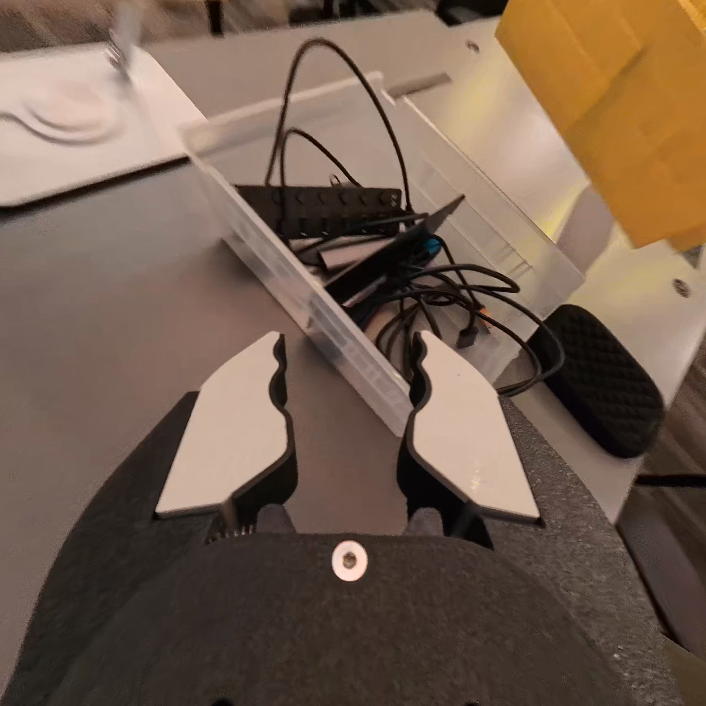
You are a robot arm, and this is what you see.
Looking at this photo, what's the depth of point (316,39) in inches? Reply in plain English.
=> Around 10.2 inches.
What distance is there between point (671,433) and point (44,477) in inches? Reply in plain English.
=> Approximately 80.5 inches.
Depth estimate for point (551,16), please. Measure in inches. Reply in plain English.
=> Estimated at 10.1 inches.
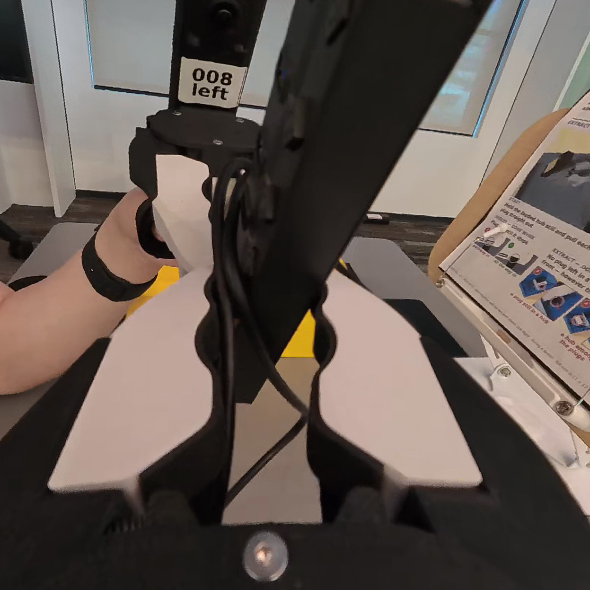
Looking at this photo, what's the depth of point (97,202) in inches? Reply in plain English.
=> Around 106.8 inches.
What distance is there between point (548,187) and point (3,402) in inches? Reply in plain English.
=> Approximately 24.2 inches.
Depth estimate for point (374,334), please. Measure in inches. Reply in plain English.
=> Estimated at 3.8 inches.
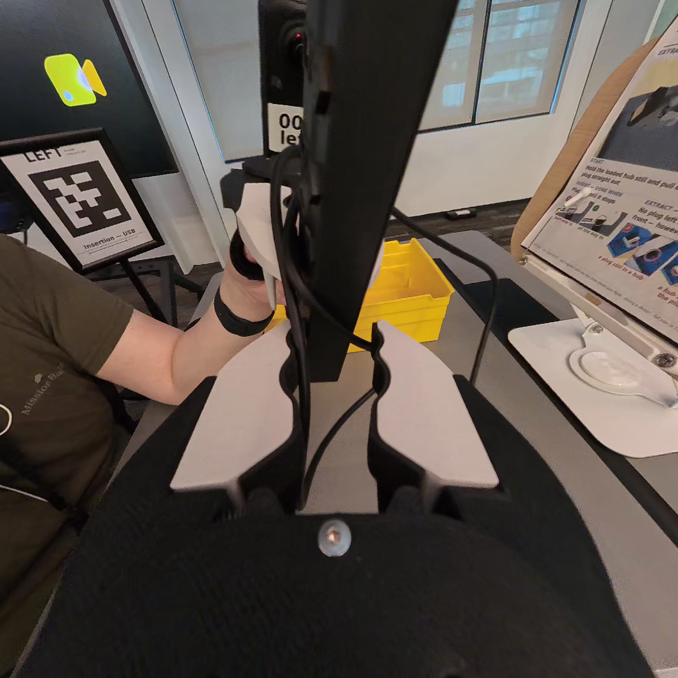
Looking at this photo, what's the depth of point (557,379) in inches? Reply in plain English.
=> Around 15.3 inches.
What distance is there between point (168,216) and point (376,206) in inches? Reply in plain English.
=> Approximately 116.4 inches.
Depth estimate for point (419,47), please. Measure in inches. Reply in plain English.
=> Estimated at 2.1 inches.
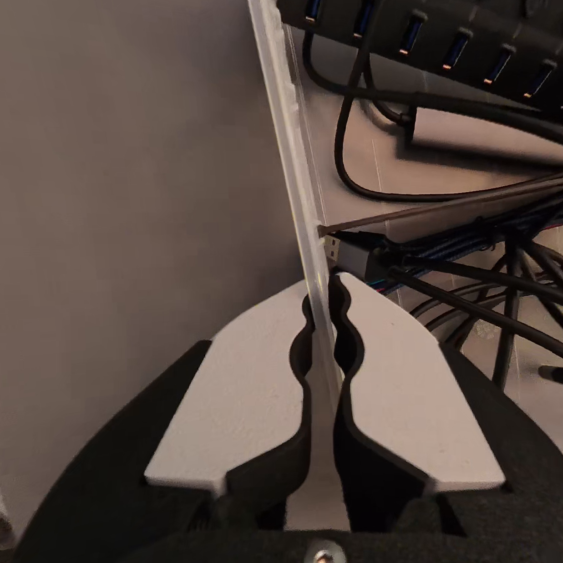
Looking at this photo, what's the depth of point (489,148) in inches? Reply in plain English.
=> Around 7.5 inches.
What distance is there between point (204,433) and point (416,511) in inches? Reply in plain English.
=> Approximately 1.6 inches.
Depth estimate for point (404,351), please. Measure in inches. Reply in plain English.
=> Estimated at 3.5 inches.
